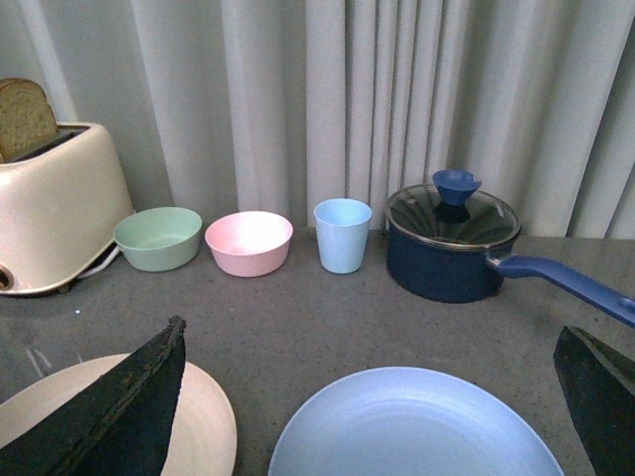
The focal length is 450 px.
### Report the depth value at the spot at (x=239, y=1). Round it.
The camera is 53 cm from the spot at (x=239, y=1).

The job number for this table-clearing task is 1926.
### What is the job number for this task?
1926

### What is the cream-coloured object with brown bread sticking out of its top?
A toaster

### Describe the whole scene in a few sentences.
Two plates, one pale peach and one light blue, lie at the front of a dark grey table. Behind them are a green bowl, a pink bowl, a light blue cup, a dark blue lidded pot and a kitchen appliance with bread in it. Grey curtains hang in the background, and dark gripper fingers reach in from both sides.

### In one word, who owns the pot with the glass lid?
I can't tell; the photo doesn't show who owns it.

